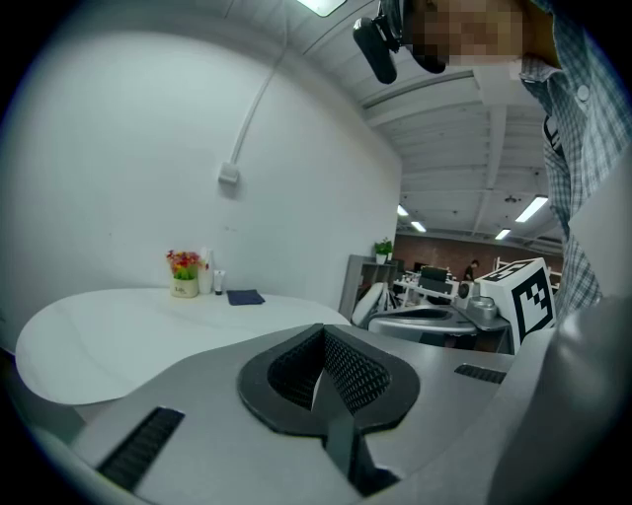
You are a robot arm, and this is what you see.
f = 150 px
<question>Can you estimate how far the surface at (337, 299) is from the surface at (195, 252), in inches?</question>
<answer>approx. 41.3 inches</answer>
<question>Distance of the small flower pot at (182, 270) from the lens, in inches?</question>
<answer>approx. 17.9 inches</answer>
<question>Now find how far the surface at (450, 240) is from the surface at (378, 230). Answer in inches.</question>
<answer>approx. 163.0 inches</answer>
